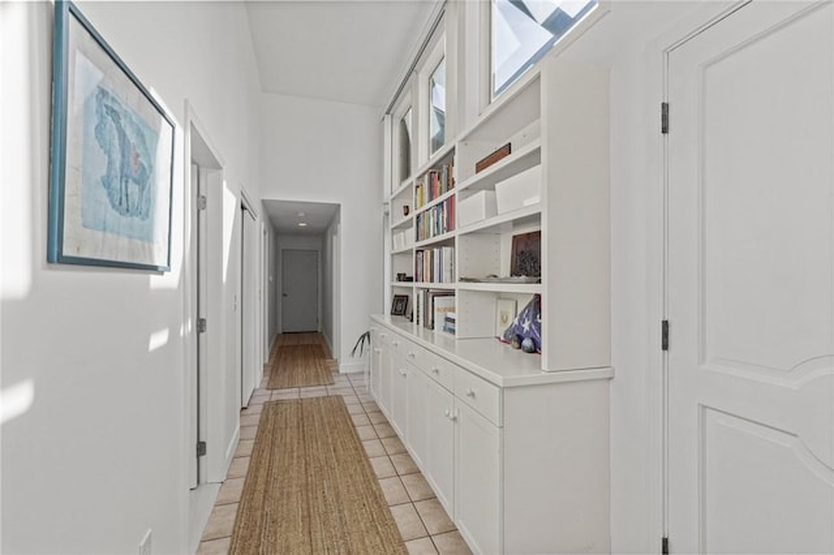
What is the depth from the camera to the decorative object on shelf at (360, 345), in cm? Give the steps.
Edges: (369, 330), (352, 357)
True size parallel to the image plane ~ 40.1 cm
Apparent size = sqrt((369 - 352)**2 + (357 - 330)**2) = 32 px
Focal length ~ 400 px
Depth = focal length * true size / apparent size = 400 * 40.1 / 32 = 501.2 cm
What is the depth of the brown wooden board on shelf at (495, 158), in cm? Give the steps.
Edges: (474, 169), (511, 146)
True size parallel to the image plane ~ 22.5 cm
Apparent size = sqrt((511 - 474)**2 + (169 - 146)**2) = 44 px
Depth = focal length * true size / apparent size = 400 * 22.5 / 44 = 204.5 cm
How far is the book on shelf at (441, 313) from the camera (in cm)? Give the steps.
Edges: (443, 295), (443, 330)
True size parallel to the image plane ~ 24.2 cm
Apparent size = 330 - 295 = 35 px
Depth = focal length * true size / apparent size = 400 * 24.2 / 35 = 276.6 cm
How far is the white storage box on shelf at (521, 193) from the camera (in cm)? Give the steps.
Edges: (540, 165), (498, 214)
True size parallel to the image plane ~ 28.9 cm
Apparent size = sqrt((540 - 498)**2 + (214 - 165)**2) = 65 px
Depth = focal length * true size / apparent size = 400 * 28.9 / 65 = 177.8 cm
